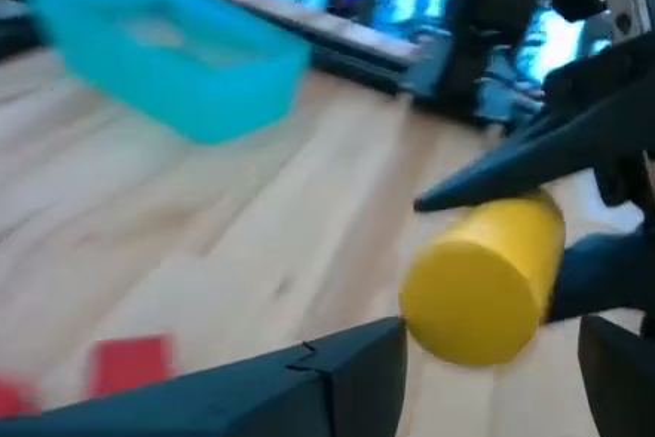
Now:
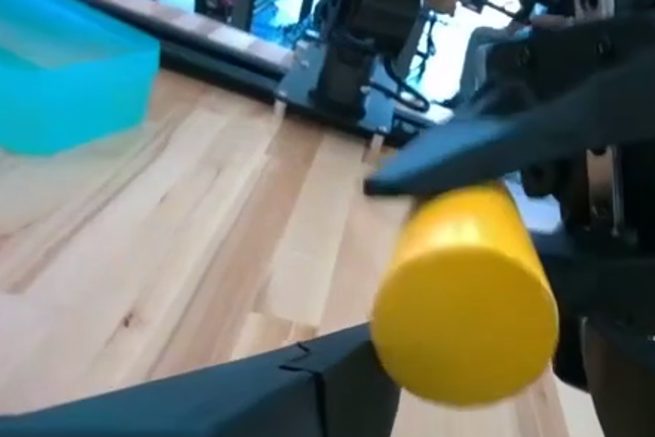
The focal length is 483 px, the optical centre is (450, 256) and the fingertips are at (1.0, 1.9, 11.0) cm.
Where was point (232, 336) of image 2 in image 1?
[368, 305]
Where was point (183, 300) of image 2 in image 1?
[326, 271]
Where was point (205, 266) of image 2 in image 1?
[344, 242]
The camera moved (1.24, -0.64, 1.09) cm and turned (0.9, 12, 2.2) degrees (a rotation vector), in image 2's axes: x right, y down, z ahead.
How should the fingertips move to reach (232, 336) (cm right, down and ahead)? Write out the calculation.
In image 1: (368, 305)
Lens distortion: small
Without the rotation = (368, 305) rotated by (-0.9, -12, -2.2) degrees = (260, 321)
Parallax in x = 260 − 232 = 28 px
Pixels from centre = 260 − 450 = -190 px
Depth = (focal length × move right − pixels from centre × move ahead) ÷ parallax = (483 × 1.24 − (-190) × 1.09) ÷ 28 = (598.92 − (-207.1)) ÷ 28 = 806.02 ÷ 28 = 28.8 cm
Right of the camera = (x − centre x) × depth ÷ focal length = (232 − 450) × 28.8 ÷ 483 = -13.0 cm
Down from the camera = (y − centre y) × depth ÷ focal length = (336 − 256) × 28.8 ÷ 483 = 4.8 cm
From the fingertips = (right, down, depth) − fingertips = (-13.0, 4.8, 28.8) − (1.0, 1.9, 11.0) = (-14.0, 2.9, 17.8) cm
Would closing now pinch that exact spot? no
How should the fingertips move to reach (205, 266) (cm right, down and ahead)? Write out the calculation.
In image 1: (344, 242)
Lens distortion: small
Without the rotation = (344, 242) rotated by (-0.9, -12, -2.2) degrees = (231, 255)
Parallax in x = 231 − 205 = 26 px
Pixels from centre = 231 − 450 = -219 px
Depth = (focal length × move right − pixels from centre × move ahead) ÷ parallax = (483 × 1.24 − (-219) × 1.09) ÷ 26 = (598.92 − (-238.71)) ÷ 26 = 837.63 ÷ 26 = 32.2 cm
Right of the camera ≈ -16.5 cm
Down from the camera ≈ 0.7 cm
From the fingertips = (right, down, depth) − fingertips = (-16.5, 0.7, 32.2) − (1.0, 1.9, 11.0) = (-17.5, -1.2, 21.2) cm
Would closing now pinch that exact spot? no
